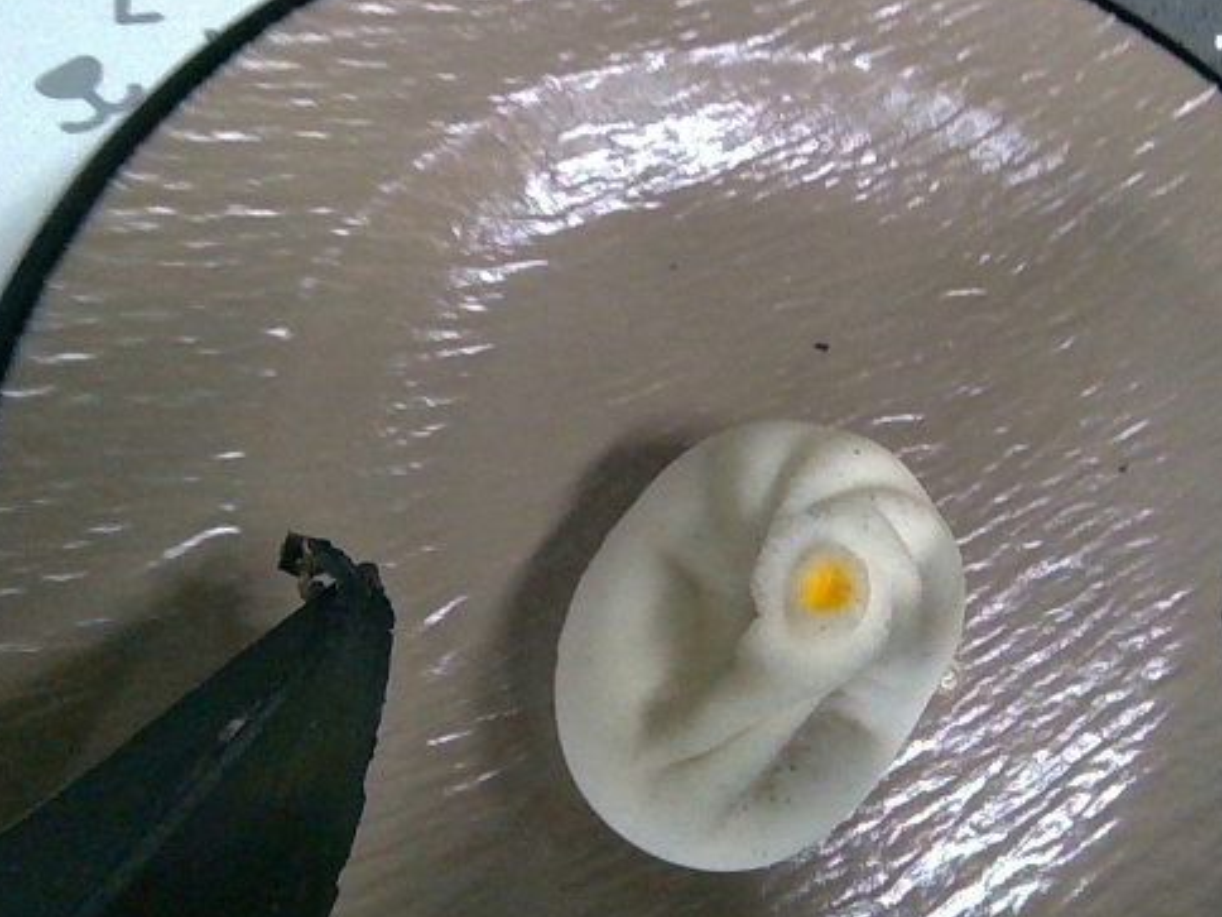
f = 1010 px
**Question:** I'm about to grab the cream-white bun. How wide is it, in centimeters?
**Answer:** 4.4cm

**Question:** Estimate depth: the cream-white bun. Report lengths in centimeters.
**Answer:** 11.0cm

